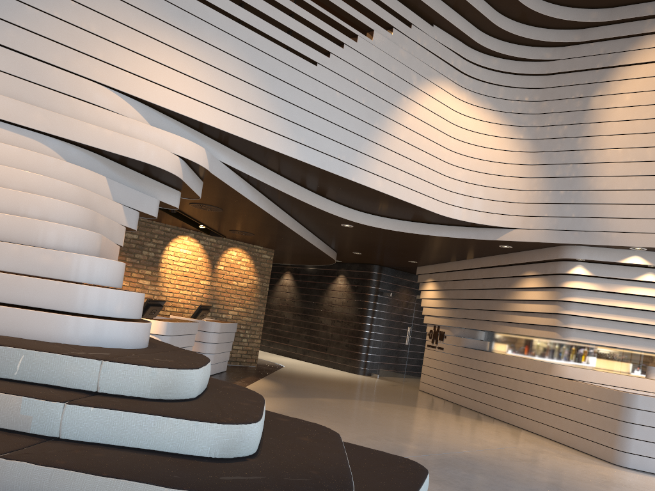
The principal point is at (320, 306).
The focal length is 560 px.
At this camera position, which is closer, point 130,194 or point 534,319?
point 130,194

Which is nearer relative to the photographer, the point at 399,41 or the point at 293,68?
the point at 293,68

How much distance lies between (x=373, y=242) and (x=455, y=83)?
10.4ft

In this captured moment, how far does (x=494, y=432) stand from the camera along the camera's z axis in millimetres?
8019

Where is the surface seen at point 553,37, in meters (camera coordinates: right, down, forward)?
(3.14, -3.63, 7.61)

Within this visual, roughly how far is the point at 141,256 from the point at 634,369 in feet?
26.8

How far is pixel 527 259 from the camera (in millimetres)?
8448

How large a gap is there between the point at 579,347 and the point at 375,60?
502cm

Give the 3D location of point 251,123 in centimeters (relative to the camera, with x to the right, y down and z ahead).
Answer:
(-69, -182, 559)

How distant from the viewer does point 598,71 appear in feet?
24.4

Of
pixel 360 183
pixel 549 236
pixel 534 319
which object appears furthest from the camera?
pixel 534 319

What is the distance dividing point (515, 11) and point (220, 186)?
4.59 m

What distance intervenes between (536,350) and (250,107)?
6155 mm

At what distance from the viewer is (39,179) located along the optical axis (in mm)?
3991

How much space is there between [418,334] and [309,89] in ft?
25.5

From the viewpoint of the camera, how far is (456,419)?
343 inches

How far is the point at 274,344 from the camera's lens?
16051mm

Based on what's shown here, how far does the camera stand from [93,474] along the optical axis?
85.9 inches

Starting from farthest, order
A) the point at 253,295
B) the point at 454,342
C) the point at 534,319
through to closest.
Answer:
the point at 253,295 > the point at 454,342 > the point at 534,319

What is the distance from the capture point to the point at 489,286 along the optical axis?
971cm

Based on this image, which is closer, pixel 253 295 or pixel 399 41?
pixel 399 41

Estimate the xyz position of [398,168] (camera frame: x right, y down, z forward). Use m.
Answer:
(0.97, -1.73, 7.05)

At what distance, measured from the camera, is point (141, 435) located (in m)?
2.54
